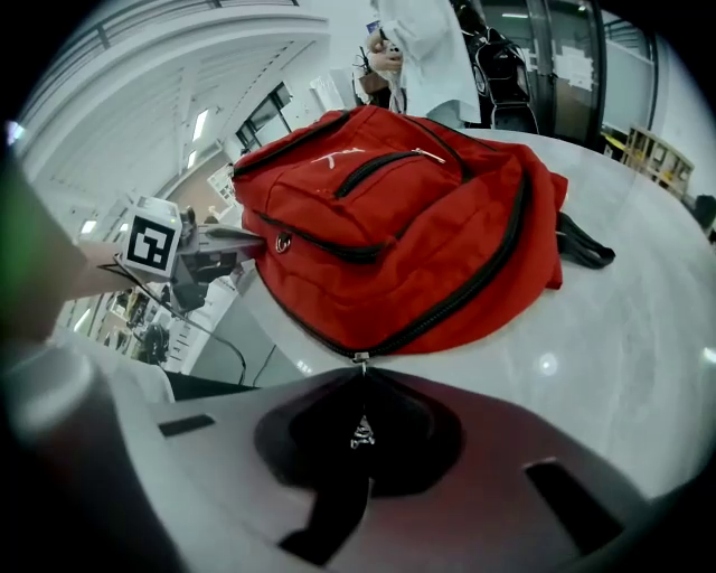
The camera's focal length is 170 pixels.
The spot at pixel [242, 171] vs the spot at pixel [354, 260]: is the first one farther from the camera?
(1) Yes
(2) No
1
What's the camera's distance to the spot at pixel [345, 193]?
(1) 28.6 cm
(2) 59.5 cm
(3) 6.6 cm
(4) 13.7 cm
4
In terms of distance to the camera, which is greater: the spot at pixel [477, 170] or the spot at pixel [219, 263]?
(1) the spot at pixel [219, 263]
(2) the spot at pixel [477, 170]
1
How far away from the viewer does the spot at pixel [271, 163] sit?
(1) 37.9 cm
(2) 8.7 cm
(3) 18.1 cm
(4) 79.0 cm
3
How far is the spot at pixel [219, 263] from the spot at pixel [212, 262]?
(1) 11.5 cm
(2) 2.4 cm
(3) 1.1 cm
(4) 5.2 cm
3
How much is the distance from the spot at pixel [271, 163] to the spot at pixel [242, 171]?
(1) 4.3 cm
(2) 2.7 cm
1
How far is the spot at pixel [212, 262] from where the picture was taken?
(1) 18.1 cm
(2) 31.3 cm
1
